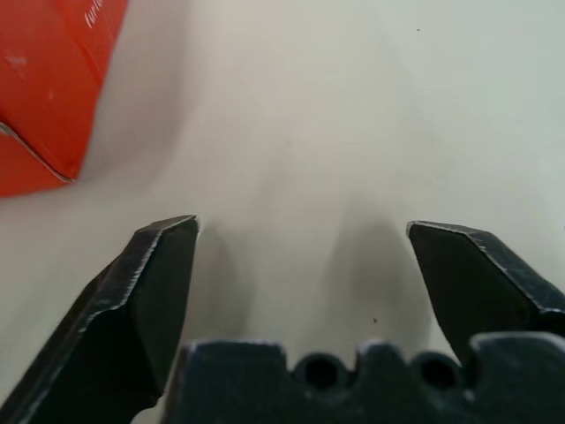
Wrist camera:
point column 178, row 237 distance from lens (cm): 8.2
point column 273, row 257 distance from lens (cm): 10.8
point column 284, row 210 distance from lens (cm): 11.5
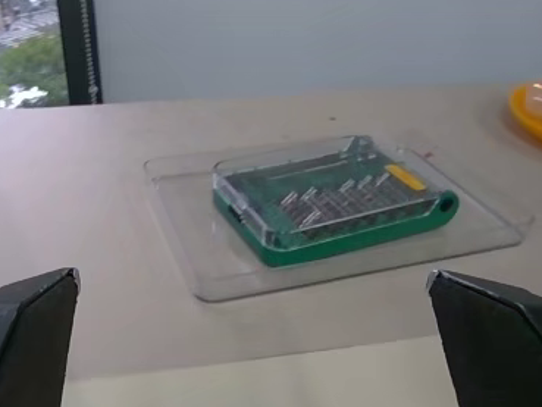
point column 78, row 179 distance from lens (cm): 44.3
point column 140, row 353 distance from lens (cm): 29.6
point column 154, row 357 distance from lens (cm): 29.4
